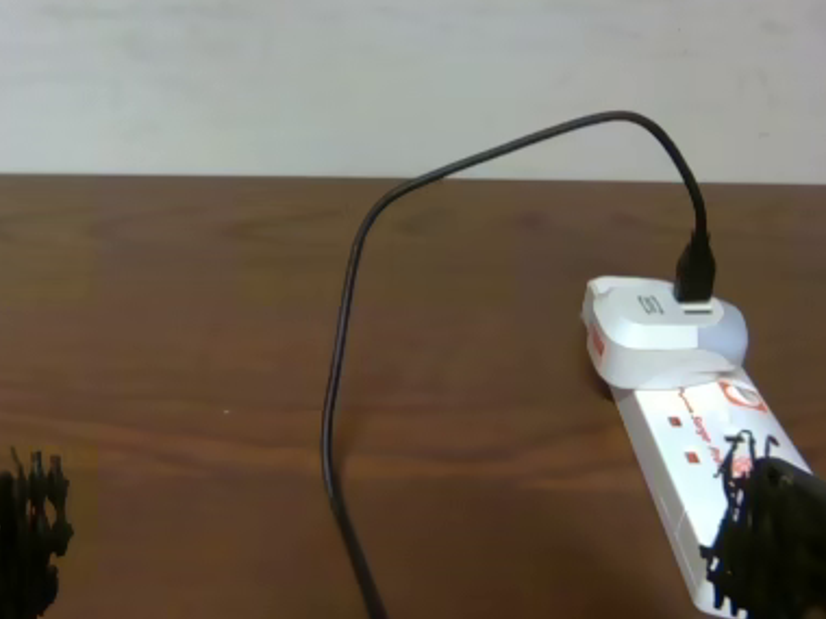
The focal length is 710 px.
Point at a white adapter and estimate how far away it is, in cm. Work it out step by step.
Location: (668, 346)
Opposite edges: (638, 458), (766, 404)
Apparent span = sqrt((766 - 638)**2 + (458 - 404)**2) = 139 px
True span ~ 6.1 cm
Distance = focal length * true span / apparent span = 710 * 6.1 / 139 = 31.2 cm
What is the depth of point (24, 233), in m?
0.540
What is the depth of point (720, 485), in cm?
28.3
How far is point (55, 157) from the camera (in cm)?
63.0
